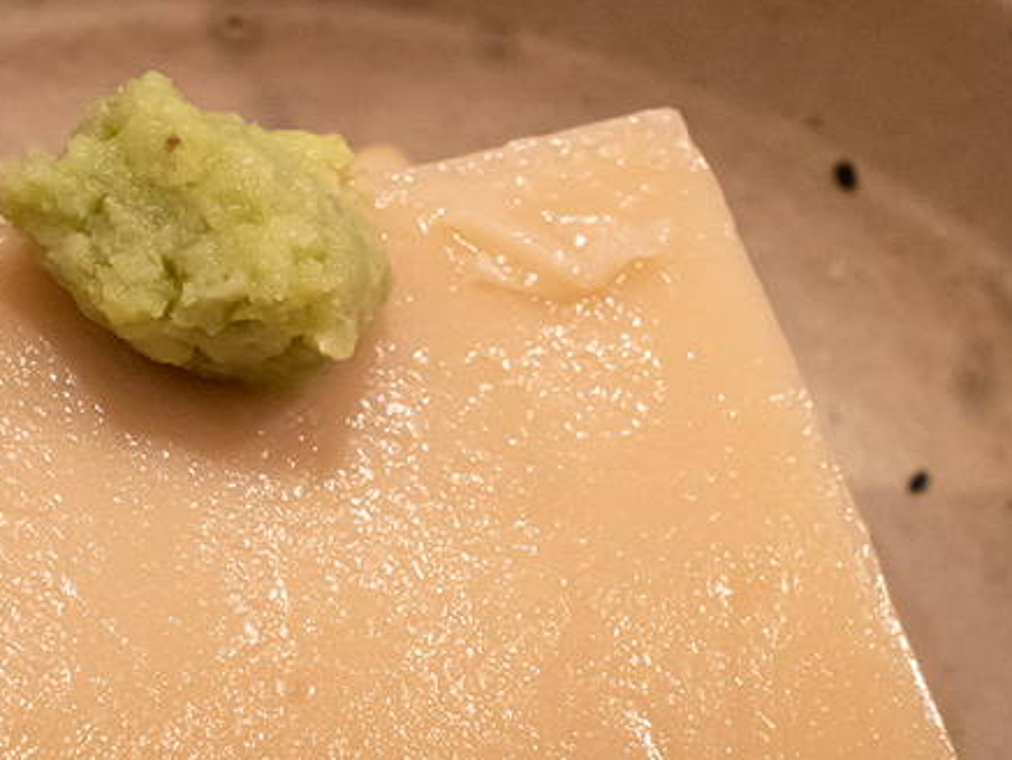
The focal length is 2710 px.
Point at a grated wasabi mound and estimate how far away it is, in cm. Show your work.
Pixel: (202, 235)
Opposite edges: (8, 158), (376, 309)
Size in the image = √((376 − 8)² + (309 − 158)²) = 398 px
Physical size ≈ 1.8 cm
Depth = focal length × physical size / size in the image = 2710 × 1.8 / 398 = 12.3 cm
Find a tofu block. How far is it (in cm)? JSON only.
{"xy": [360, 687], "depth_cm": 12.5}
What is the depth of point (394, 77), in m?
0.166
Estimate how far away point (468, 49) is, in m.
0.165
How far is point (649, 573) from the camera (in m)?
0.130
